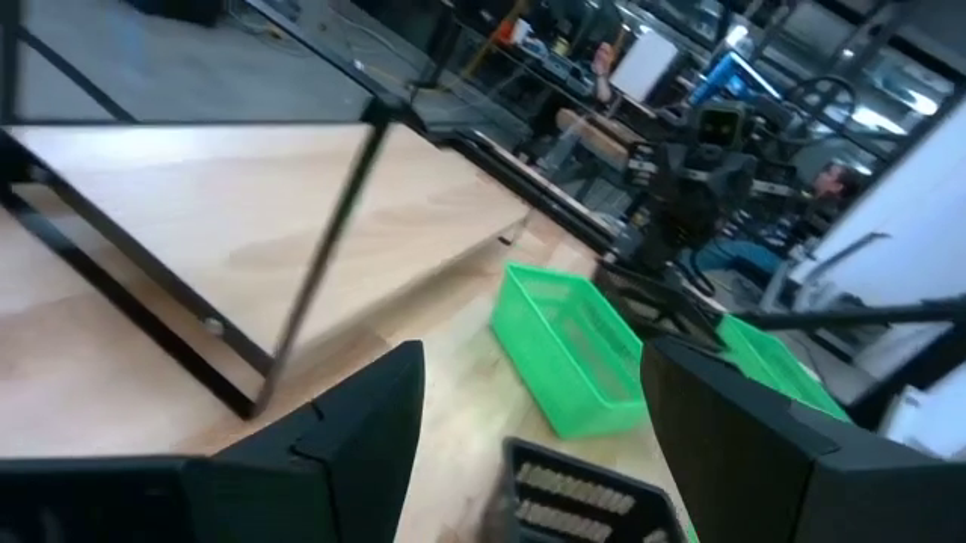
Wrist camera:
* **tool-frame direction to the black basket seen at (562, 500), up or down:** Down.
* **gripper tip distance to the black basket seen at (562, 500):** 0.202 m.
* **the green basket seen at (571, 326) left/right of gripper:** Right.
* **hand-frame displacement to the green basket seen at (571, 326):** Right: 0.071 m, down: 0.156 m and forward: 0.342 m.
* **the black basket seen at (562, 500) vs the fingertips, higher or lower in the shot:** Lower.
